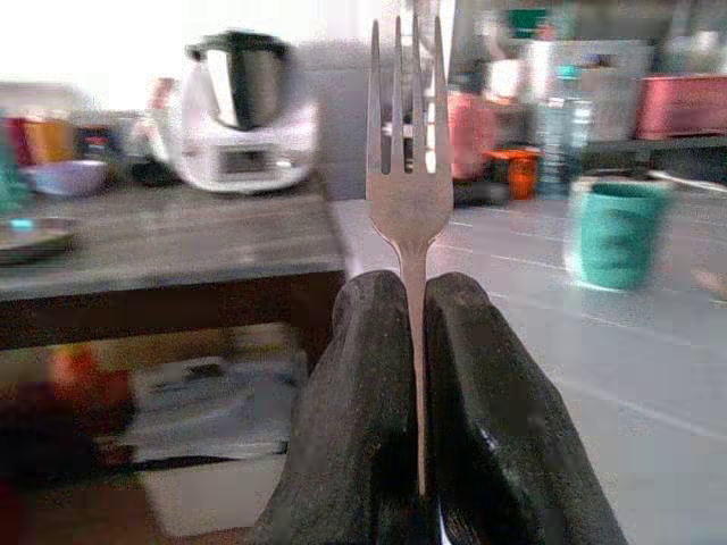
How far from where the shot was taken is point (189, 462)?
34.75 inches

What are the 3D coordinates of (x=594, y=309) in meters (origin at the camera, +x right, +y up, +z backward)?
(0.198, -0.036, -0.390)

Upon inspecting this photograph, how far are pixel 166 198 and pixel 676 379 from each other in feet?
2.684

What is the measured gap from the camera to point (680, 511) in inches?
8.05

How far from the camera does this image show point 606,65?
0.831 metres

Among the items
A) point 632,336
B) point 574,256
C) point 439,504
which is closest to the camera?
point 439,504

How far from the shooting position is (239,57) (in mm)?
817

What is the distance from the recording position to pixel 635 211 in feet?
1.257

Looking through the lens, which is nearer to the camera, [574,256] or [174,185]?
[574,256]

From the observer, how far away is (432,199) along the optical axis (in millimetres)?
117

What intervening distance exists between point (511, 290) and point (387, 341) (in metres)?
0.384

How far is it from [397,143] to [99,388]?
1127 mm

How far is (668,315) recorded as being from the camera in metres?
0.381

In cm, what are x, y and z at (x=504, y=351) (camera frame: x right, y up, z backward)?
(2.2, -1.3, -7.0)

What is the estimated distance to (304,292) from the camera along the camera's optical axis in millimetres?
543

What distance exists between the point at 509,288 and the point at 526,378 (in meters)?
0.384

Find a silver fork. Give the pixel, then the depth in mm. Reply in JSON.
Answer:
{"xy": [411, 194], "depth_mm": 119}

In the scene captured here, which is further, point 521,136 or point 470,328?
point 521,136
